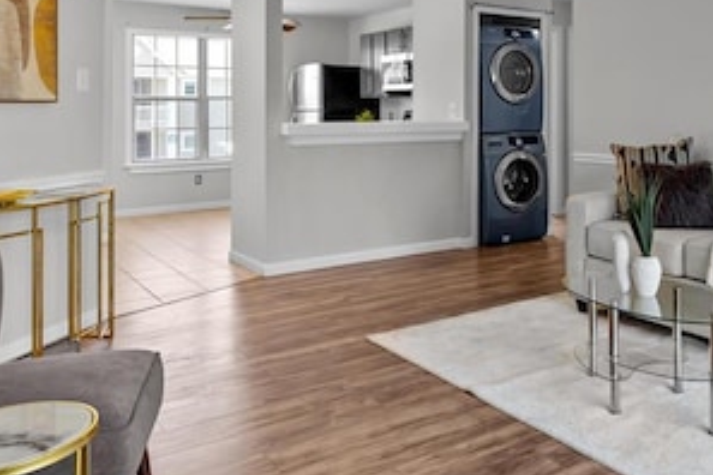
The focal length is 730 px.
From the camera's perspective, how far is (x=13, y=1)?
151 inches

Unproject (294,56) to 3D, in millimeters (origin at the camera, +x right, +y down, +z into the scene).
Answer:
(-771, -2364, 9580)

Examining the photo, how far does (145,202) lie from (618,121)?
5.83 m

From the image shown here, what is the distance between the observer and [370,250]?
5975mm

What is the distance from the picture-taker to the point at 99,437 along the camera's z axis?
2088mm

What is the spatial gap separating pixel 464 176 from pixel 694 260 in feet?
10.2

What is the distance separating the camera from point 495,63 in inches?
240

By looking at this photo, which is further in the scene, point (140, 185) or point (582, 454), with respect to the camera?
point (140, 185)

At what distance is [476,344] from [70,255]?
84.0 inches

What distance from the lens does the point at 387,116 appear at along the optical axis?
30.1 ft

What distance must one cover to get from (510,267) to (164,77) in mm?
5289

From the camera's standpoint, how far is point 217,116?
930cm

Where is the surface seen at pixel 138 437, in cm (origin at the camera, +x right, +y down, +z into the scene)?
(-54, 51, 219)

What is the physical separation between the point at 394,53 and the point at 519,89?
105 inches

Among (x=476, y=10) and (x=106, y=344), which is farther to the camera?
(x=476, y=10)

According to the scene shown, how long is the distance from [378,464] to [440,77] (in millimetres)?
4394

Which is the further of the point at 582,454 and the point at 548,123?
the point at 548,123

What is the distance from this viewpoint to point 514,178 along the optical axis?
20.8ft

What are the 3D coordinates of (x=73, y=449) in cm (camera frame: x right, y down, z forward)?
(-56, 43, 177)

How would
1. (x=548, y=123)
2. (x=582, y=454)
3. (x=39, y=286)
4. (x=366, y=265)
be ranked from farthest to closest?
1. (x=548, y=123)
2. (x=366, y=265)
3. (x=39, y=286)
4. (x=582, y=454)

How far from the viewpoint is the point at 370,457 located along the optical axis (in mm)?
2707

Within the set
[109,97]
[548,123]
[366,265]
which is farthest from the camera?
[109,97]

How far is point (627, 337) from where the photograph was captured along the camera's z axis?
144 inches
